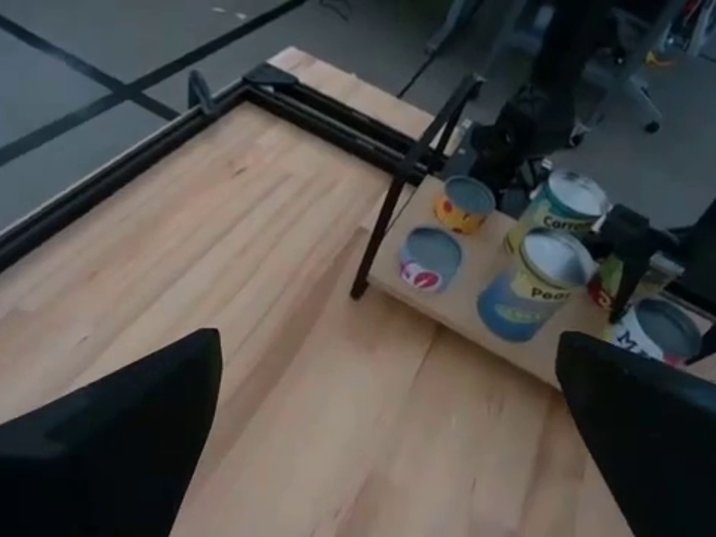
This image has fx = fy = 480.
| the tin can near (430, 254) est. width (centimeters) | 6 |
